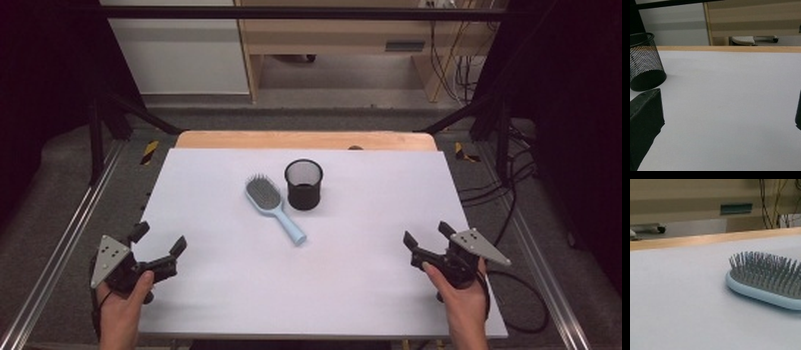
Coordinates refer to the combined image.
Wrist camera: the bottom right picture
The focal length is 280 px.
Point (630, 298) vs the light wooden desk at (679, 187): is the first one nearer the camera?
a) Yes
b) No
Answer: a
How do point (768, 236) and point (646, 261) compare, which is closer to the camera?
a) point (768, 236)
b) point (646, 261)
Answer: b
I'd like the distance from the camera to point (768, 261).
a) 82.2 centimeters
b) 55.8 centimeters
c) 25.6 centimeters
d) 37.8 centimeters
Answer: d
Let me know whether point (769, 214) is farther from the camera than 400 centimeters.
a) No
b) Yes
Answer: a
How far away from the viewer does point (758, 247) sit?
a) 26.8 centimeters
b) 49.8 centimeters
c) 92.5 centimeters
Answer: b
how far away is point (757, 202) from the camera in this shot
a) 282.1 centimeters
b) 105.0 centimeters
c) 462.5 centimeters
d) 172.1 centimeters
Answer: d
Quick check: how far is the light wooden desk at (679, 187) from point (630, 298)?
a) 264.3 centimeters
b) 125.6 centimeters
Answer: b
